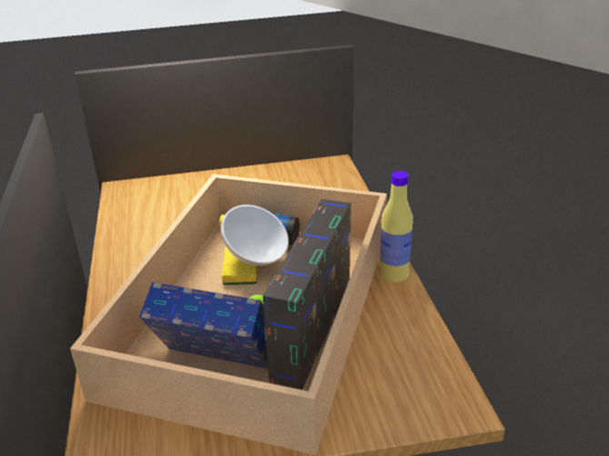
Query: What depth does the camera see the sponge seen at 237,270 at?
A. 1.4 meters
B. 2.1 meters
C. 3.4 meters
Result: A. 1.4 meters
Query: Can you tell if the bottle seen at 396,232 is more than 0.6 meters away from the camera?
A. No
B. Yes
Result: B. Yes
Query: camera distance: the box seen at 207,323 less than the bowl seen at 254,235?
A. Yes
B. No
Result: A. Yes
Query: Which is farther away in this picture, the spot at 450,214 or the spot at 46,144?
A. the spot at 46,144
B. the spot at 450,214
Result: B. the spot at 450,214
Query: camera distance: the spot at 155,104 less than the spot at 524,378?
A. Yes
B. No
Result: A. Yes
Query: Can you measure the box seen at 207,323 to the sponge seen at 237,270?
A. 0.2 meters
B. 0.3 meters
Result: B. 0.3 meters
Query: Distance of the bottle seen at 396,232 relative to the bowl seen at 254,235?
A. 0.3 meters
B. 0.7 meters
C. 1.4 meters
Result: A. 0.3 meters
